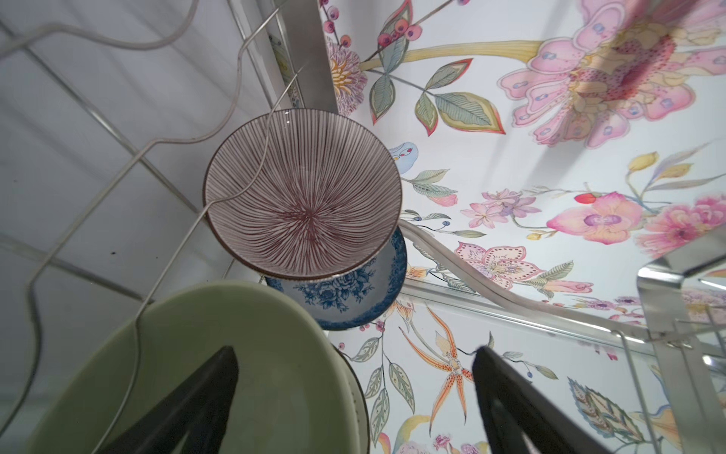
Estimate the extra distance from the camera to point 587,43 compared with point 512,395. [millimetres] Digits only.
126
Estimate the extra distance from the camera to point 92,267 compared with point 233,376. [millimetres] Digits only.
26
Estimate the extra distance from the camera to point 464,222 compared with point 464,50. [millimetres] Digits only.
190
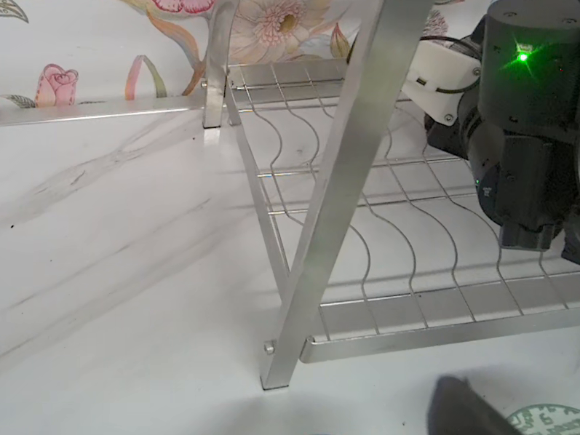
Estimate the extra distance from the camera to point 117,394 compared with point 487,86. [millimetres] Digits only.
69
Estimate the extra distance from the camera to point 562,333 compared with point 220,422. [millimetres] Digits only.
102
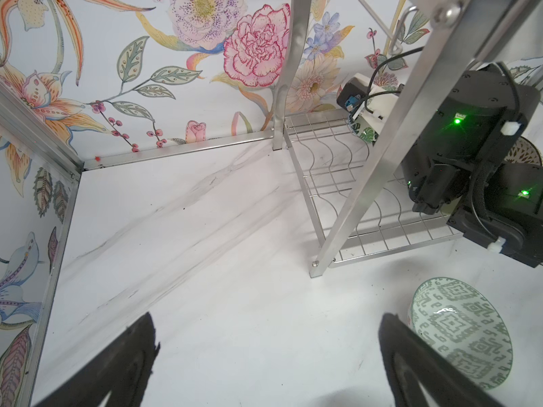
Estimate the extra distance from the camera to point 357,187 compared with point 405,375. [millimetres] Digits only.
101
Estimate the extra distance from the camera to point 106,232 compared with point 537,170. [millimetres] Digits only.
192
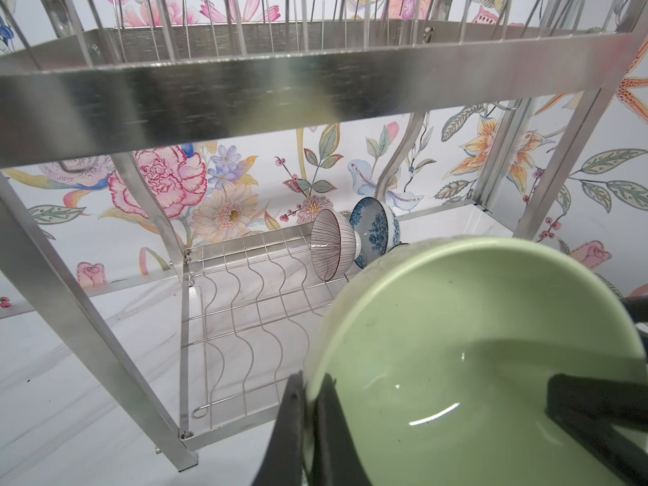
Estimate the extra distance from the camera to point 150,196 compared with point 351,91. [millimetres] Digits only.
200
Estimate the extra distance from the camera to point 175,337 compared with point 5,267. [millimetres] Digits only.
295
